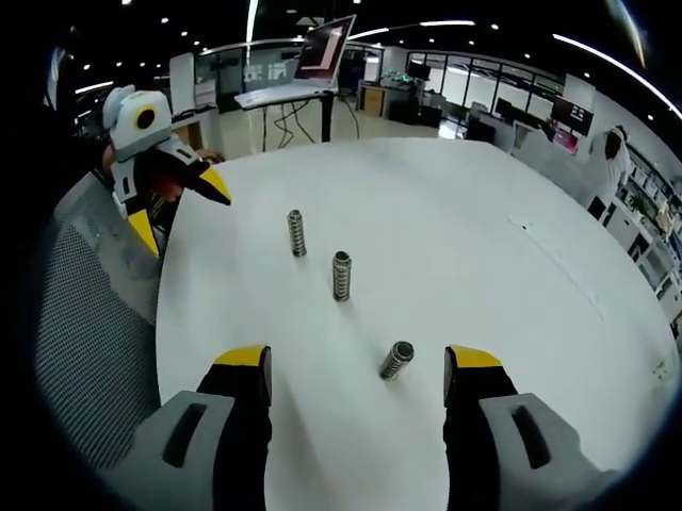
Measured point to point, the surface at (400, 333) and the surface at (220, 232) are 27.3 centimeters apart.
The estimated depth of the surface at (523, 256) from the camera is 28.7 centimeters.
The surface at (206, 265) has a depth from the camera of 24.4 centimeters.
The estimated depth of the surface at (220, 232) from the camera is 28.9 centimeters.
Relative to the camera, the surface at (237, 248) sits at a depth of 26.8 centimeters.
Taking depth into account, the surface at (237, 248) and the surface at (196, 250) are 6.6 centimeters apart.
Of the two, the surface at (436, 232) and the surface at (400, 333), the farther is the surface at (436, 232).
